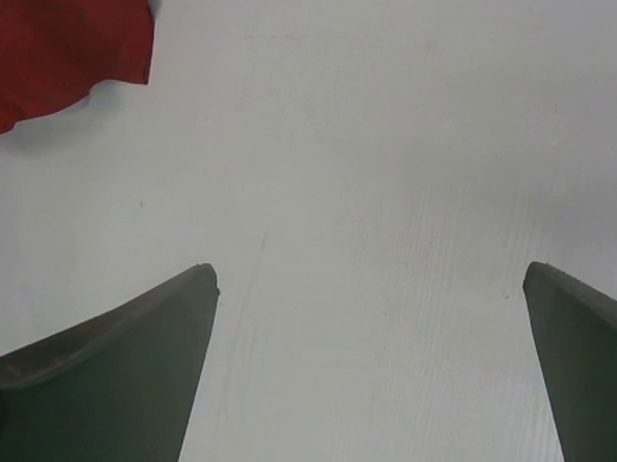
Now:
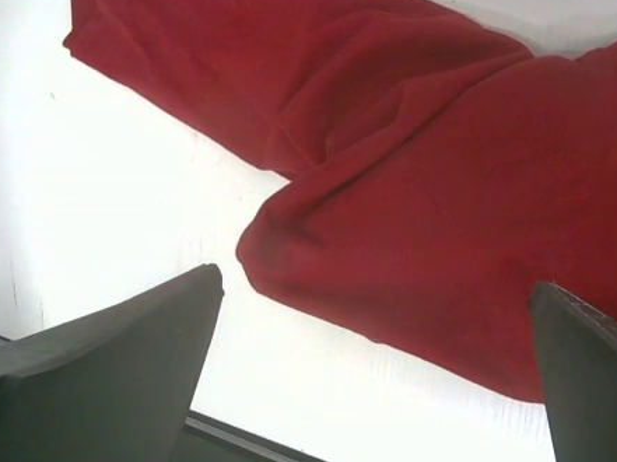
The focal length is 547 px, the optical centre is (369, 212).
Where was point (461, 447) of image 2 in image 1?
out of view
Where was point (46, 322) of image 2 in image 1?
hidden
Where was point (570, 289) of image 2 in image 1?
hidden
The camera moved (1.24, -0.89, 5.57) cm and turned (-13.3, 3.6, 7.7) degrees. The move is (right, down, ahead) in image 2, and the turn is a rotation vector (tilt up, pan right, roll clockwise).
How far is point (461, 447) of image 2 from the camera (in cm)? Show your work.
In image 1: out of view, so can't triangulate
Estimated depth ≈ 39.6 cm
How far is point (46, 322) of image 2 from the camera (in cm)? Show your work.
In image 1: hidden, so can't triangulate
Estimated depth ≈ 55.2 cm
